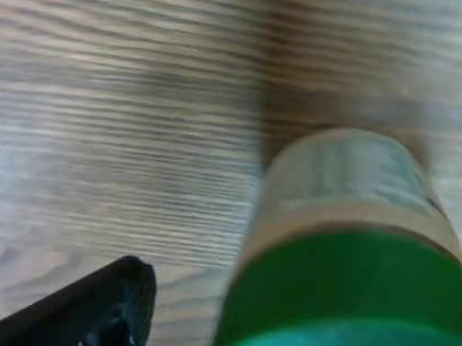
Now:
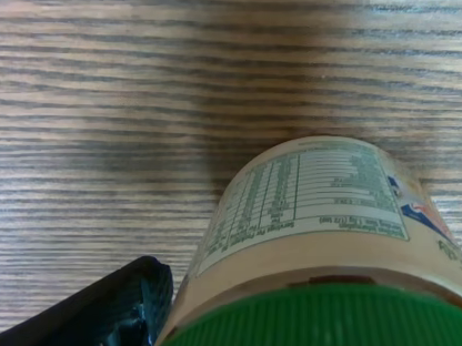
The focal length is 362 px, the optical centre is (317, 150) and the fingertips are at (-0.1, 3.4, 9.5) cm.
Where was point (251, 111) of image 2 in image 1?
[310, 65]
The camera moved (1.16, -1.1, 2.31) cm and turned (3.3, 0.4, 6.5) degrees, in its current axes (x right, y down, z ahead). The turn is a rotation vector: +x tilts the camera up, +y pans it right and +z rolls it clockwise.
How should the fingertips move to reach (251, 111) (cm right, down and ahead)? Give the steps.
In image 1: (310, 65)
Lens distortion: small
Corrected for the turn = (310, 65) rotated by (-3.3, -0.4, -6.5) degrees = (299, 88)
Disparity in x = 299 − 251 = 48 px
Pixels from centre = 299 − 317 = -18 px
Depth = (focal length × move right − pixels from centre × move ahead) ÷ disparity = (362 × 1.16 − (-18) × 2.31) ÷ 48 = (419.92 − (-41.58)) ÷ 48 = 461.5 ÷ 48 = 9.6 cm
Right of the camera = (x − centre x) × depth ÷ focal length = (251 − 317) × 9.6 ÷ 362 = -1.8 cm
Down from the camera = (y − centre y) × depth ÷ focal length = (111 − 150) × 9.6 ÷ 362 = -1.0 cm
From the fingertips = (right, down, depth) − fingertips = (-1.8, -1.0, 9.6) − (-0.1, 3.4, 9.5) = (-1.7, -4.4, 0.1) cm
If I closed now, would that point be between the fingertips? no
